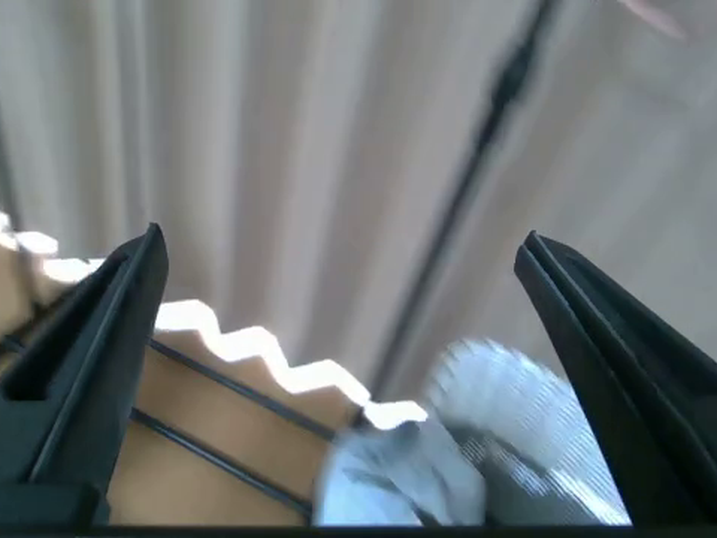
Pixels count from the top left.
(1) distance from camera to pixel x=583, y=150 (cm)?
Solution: 65.4 centimeters
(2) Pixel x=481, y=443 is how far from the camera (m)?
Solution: 0.760 meters
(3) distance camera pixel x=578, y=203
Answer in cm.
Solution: 69.1 centimeters
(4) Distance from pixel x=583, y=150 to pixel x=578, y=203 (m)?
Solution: 0.076 meters
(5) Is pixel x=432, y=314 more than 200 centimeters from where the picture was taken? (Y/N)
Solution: N
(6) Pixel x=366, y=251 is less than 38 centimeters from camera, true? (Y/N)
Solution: N
